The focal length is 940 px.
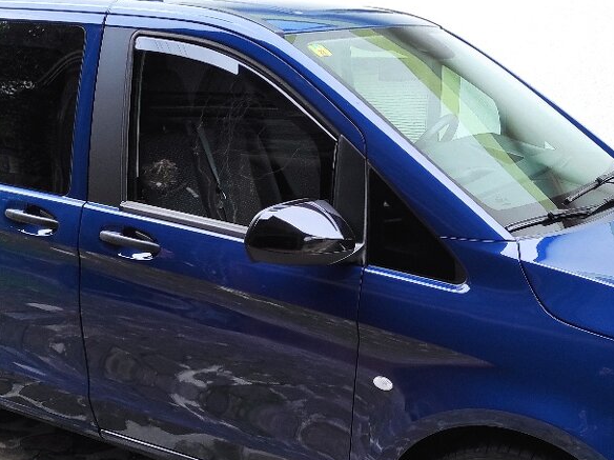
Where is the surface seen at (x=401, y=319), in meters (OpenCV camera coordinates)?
(0.28, 0.27, 2.86)

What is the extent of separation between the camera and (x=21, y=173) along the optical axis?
362 centimetres

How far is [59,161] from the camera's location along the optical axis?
3.52 m

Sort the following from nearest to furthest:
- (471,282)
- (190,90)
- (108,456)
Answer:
(471,282), (190,90), (108,456)

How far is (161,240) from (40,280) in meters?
0.62

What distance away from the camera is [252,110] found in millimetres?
3174

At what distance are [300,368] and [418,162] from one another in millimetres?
762

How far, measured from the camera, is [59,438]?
4.50 metres

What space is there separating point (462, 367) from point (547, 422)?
0.29 metres

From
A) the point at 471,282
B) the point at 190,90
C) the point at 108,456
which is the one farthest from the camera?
the point at 108,456

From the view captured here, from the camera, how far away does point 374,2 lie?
7267mm

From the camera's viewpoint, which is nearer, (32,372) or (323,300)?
(323,300)

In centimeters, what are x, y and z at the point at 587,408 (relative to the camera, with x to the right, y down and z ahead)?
(77, 49, 260)

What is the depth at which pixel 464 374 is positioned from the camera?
2773mm

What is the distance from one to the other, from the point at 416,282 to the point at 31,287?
1588 millimetres

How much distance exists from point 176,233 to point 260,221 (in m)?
0.49

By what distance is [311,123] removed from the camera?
3.06 meters

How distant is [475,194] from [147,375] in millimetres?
1360

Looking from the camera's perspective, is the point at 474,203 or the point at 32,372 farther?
the point at 32,372

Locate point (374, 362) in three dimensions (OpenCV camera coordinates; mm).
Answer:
(211, 413, 2918)

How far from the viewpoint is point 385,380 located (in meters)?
2.91

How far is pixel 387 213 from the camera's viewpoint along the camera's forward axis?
291 cm
